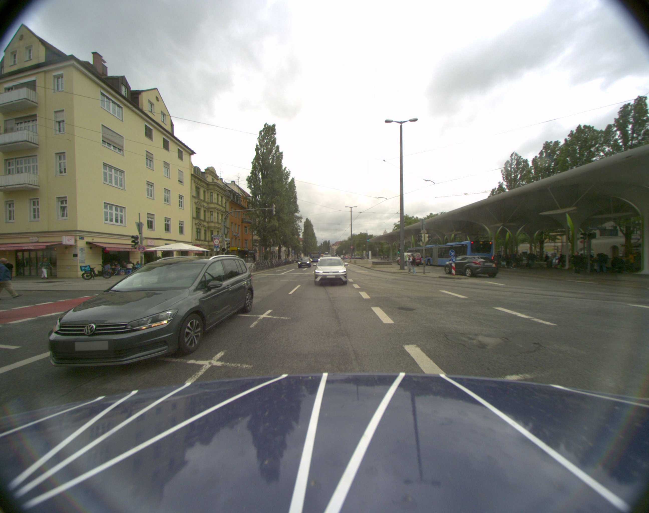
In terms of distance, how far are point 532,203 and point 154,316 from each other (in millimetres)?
31605

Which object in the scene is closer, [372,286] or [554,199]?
[372,286]

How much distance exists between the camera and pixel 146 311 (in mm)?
3457

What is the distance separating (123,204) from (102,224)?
3.21 m

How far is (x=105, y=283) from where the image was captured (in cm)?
1585

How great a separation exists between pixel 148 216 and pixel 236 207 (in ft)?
87.5

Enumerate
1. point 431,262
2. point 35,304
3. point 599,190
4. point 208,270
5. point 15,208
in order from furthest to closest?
point 431,262, point 15,208, point 599,190, point 35,304, point 208,270

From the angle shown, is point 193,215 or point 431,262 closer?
point 431,262

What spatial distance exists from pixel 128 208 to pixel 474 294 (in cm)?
3080

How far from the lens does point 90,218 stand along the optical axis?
19.7 metres

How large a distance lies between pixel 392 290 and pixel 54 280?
25004 millimetres

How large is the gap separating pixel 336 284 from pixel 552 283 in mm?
13539

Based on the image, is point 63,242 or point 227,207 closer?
point 63,242

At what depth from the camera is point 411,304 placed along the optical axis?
803 cm

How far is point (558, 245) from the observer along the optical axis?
66.4 metres

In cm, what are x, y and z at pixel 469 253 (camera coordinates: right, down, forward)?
(1482, -60, 2355)

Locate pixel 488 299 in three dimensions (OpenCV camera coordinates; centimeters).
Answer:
(627, 158, 880)

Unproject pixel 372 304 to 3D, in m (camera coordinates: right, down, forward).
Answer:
(1.65, 1.60, 7.98)

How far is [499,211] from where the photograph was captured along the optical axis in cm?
2557

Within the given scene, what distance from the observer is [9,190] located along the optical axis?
1941 cm

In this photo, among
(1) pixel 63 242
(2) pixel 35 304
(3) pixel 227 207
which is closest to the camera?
(2) pixel 35 304

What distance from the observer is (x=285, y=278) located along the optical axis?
18196 millimetres

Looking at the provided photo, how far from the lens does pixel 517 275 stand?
19232 mm
